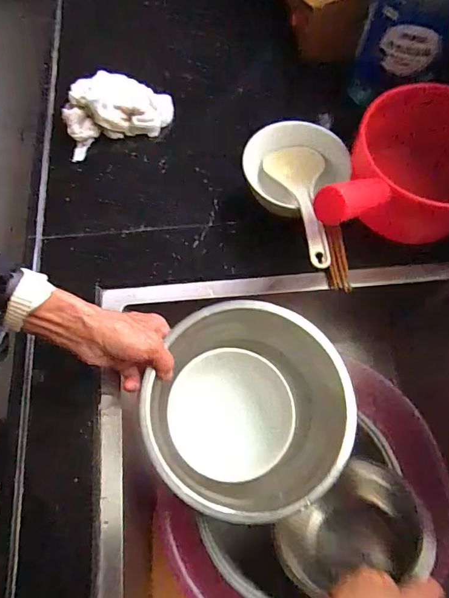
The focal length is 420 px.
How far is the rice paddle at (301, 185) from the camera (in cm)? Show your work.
Opposite edges: (270, 152), (329, 267)
Real size ≈ 14.8 cm
Apparent size = √((329 - 270)² + (267 - 152)²) = 129 px
Depth = focal length · real size / apparent size = 420 · 14.8 / 129 = 48.2 cm
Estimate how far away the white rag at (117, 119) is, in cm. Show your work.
Opposite edges: (66, 129), (171, 96)
Real size ≈ 15.4 cm
Apparent size = √((171 - 66)² + (129 - 96)²) = 110 px
Depth = focal length · real size / apparent size = 420 · 15.4 / 110 = 58.8 cm
